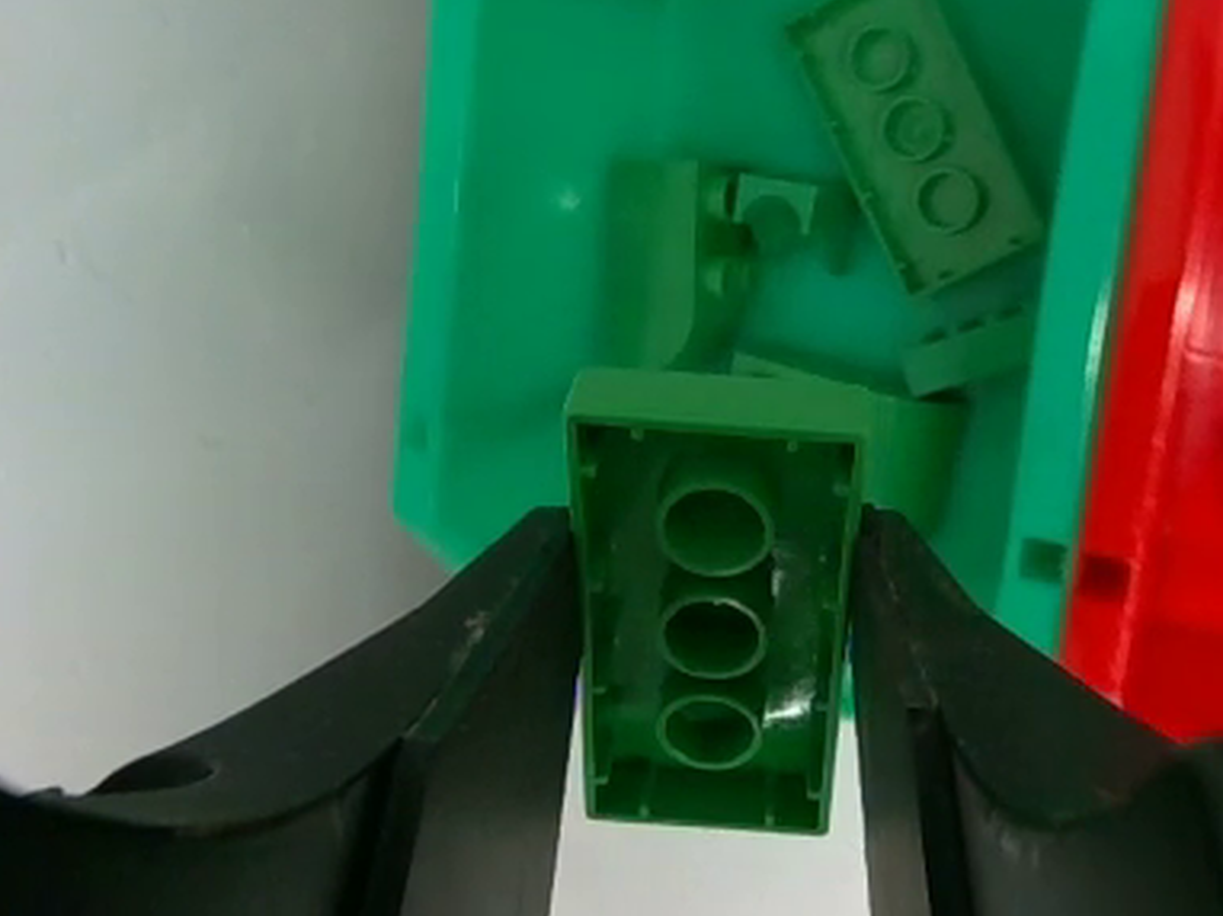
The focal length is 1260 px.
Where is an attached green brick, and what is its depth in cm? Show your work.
Position in the image: (677, 283)
Edge pixels: (609, 264), (753, 264)
Apparent size = 753 - 609 = 144 px
Actual size ≈ 2.9 cm
Distance from the camera = focal length × actual size / apparent size = 1260 × 2.9 / 144 = 25.4 cm
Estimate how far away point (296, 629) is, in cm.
34.5
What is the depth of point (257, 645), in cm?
33.4
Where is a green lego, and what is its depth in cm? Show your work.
Position in the image: (949, 203)
Edge pixels: (842, 163), (980, 97)
Apparent size = √((980 - 842)² + (163 - 97)²) = 153 px
Actual size ≈ 3.0 cm
Distance from the camera = focal length × actual size / apparent size = 1260 × 3.0 / 153 = 24.7 cm
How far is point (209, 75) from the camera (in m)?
0.285
